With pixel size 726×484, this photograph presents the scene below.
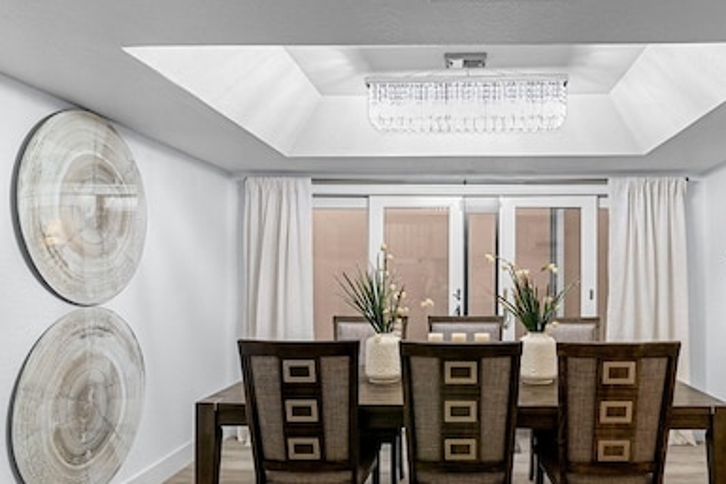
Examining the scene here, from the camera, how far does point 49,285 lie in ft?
10.6

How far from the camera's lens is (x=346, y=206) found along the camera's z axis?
5718 mm

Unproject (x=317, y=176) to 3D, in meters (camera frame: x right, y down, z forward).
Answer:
(-0.34, -0.52, 5.57)

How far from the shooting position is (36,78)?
3075mm

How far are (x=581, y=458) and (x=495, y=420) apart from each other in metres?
0.40

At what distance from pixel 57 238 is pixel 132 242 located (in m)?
0.67

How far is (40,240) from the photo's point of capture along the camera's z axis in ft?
10.4

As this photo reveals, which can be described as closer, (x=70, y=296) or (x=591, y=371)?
(x=591, y=371)

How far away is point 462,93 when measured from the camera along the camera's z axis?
3.76m

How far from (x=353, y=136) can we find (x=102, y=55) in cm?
226

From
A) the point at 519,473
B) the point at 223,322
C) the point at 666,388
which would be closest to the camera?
the point at 666,388

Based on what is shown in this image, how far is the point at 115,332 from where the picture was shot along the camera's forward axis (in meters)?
3.78

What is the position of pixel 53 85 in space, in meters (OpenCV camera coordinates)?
(-1.32, -0.67, 3.18)

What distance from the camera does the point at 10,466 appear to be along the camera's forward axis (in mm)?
2954

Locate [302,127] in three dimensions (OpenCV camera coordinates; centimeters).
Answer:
(-40, -78, 482)

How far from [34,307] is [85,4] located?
4.86 ft

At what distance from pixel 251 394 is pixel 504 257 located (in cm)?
317

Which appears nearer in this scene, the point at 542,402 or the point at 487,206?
the point at 542,402

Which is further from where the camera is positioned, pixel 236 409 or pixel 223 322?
pixel 223 322

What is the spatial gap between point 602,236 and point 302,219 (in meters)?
2.43

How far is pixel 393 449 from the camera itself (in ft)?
11.9

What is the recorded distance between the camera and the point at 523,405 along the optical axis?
109 inches

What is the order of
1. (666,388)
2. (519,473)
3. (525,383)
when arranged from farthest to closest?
(519,473) > (525,383) > (666,388)
